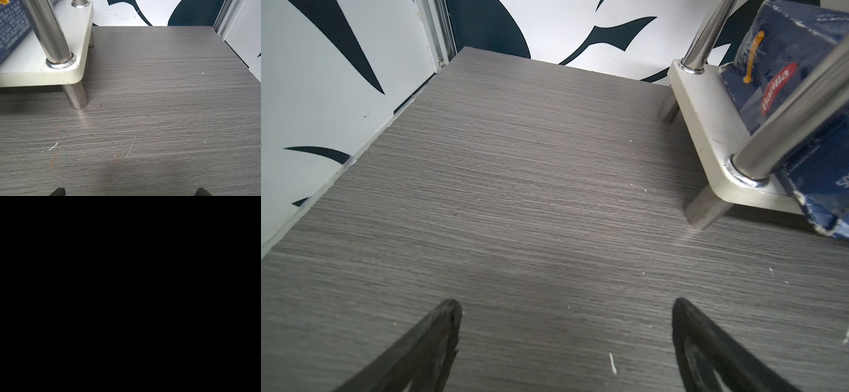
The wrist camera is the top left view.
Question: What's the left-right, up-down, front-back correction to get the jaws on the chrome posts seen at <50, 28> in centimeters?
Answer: Left: 7.4 centimeters, up: 10.1 centimeters, forward: 7.4 centimeters

